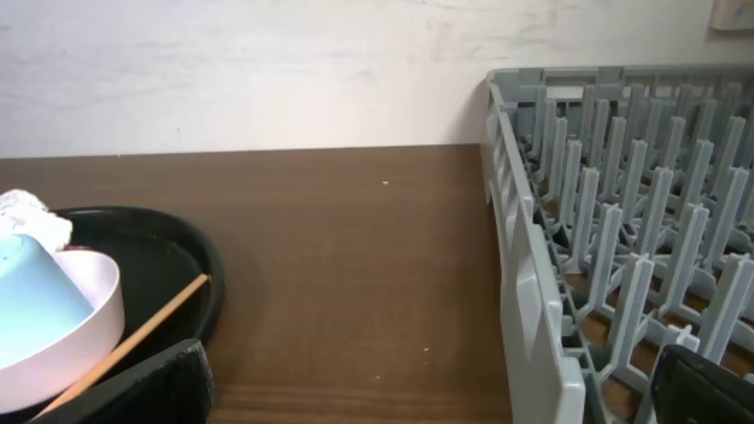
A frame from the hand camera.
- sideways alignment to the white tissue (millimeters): left 286
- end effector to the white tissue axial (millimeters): 209
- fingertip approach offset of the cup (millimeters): 169
